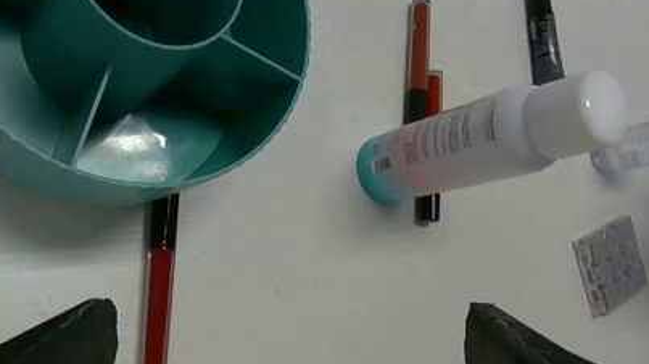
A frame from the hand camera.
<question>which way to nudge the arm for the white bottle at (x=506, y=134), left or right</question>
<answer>right</answer>
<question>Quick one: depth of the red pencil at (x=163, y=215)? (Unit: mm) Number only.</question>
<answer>319</answer>
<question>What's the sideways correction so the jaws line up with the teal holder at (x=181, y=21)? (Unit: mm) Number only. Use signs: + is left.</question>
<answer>54</answer>
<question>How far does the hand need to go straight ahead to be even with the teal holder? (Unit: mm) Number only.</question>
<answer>174</answer>
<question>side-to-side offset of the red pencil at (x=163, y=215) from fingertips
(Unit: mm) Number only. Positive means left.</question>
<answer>69</answer>
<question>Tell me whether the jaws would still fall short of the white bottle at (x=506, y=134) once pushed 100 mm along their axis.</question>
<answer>Yes</answer>
